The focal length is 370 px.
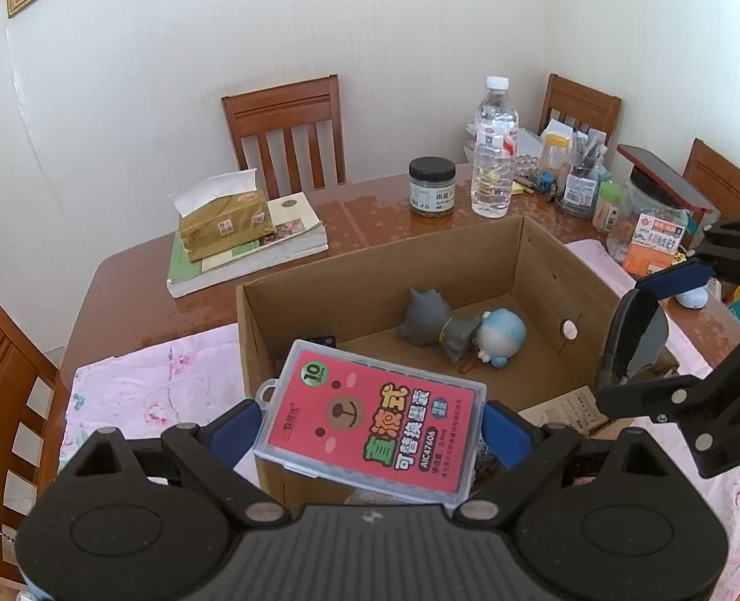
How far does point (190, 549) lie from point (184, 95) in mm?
1288

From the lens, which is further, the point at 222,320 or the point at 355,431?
the point at 222,320

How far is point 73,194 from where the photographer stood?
0.971 meters

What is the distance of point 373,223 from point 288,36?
883 mm

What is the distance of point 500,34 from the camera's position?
108.9 cm

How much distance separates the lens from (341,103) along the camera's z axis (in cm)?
114.2

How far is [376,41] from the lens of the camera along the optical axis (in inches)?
40.48

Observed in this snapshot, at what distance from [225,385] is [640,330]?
348 millimetres

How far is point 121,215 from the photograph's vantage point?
1.107 meters

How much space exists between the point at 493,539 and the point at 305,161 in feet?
4.196

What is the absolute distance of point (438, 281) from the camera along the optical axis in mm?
358

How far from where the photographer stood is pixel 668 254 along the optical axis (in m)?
0.368

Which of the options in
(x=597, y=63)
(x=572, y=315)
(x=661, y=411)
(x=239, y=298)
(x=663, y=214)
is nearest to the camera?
(x=661, y=411)

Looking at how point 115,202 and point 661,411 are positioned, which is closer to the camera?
point 661,411

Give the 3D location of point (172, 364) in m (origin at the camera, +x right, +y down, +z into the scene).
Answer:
(-0.219, 0.068, 0.357)

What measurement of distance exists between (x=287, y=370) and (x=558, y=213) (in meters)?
0.564

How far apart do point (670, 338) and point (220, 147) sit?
4.278 feet

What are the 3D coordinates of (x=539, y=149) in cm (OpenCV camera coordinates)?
(57.1, -51.9, 106.6)

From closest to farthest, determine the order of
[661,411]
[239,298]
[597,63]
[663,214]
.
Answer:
1. [661,411]
2. [239,298]
3. [663,214]
4. [597,63]

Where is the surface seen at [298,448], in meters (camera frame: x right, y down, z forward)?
(-0.027, 0.055, 0.127)

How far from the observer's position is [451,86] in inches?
47.19

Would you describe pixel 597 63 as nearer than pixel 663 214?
No

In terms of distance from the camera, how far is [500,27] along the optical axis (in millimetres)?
1070
